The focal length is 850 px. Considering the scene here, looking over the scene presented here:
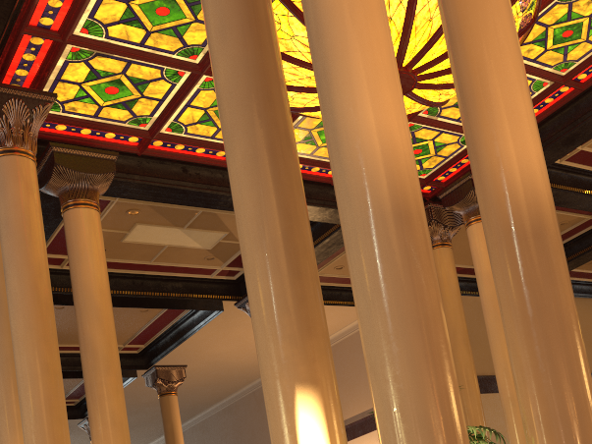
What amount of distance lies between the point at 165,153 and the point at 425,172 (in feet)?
11.0

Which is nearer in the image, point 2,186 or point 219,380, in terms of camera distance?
point 2,186

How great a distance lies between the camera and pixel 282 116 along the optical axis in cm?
446

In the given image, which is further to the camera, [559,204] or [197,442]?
[197,442]

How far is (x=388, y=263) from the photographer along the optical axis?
3.36 metres

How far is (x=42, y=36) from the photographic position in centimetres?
813

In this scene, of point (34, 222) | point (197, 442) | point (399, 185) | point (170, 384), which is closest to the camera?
point (399, 185)

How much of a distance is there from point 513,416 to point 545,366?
22.4 feet

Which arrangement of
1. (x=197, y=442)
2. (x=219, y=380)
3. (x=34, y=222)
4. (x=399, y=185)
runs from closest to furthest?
(x=399, y=185), (x=34, y=222), (x=219, y=380), (x=197, y=442)

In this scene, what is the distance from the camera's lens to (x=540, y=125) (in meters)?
10.7

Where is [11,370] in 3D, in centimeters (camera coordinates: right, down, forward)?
(-254, 136, 812)

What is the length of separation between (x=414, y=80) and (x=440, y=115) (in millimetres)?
2001

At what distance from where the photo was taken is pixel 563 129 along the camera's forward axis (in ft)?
34.3

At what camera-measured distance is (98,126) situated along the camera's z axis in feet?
31.2

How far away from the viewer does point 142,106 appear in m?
9.34

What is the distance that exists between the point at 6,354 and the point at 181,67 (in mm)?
3058

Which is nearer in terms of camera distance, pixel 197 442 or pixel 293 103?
pixel 293 103

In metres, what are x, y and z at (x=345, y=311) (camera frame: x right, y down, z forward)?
(0.95, 1.72, 17.04)

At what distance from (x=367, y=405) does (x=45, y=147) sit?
9.55m

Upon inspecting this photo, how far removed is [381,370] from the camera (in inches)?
128

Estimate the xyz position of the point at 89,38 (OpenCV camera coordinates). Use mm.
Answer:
(-1738, -1487, 8308)

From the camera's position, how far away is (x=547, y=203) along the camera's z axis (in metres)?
3.95

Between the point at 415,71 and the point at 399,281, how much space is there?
521 cm
